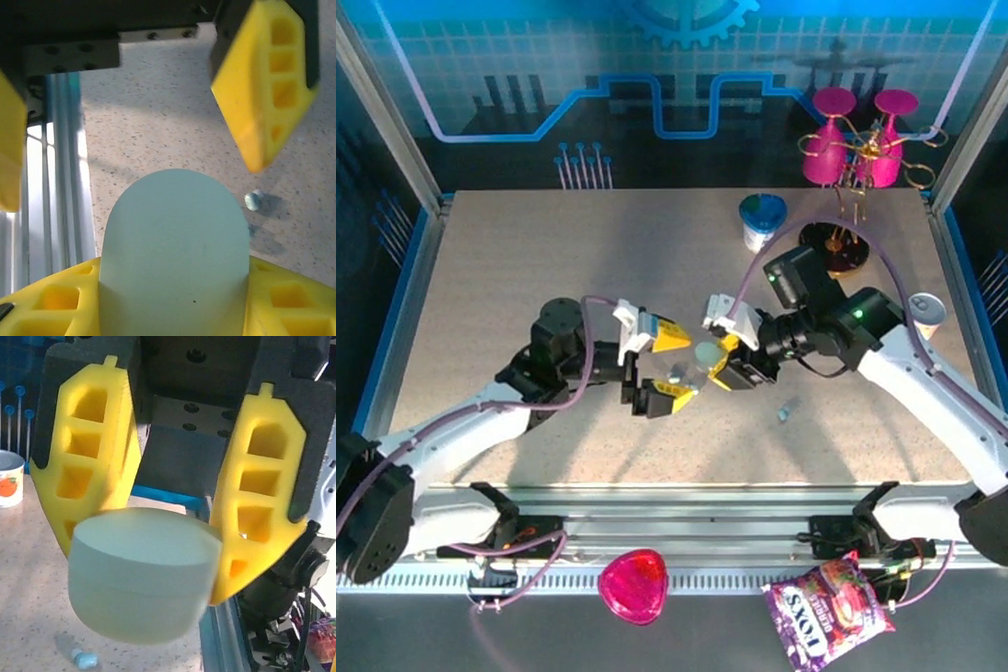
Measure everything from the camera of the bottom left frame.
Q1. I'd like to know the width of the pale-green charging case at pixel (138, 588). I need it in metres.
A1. around 0.037 metres

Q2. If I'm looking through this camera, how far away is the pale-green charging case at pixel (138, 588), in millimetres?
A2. around 82 millimetres

